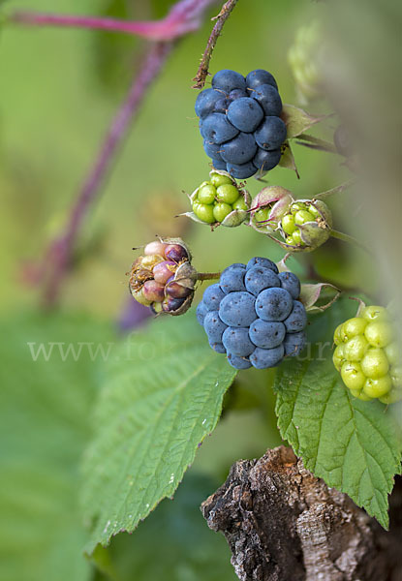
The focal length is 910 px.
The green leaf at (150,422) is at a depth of 14.7 cm.
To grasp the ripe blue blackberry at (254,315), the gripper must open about 1.4 cm.
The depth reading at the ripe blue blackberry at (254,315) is 11.9 cm.
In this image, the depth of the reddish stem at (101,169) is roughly 20.6 cm.
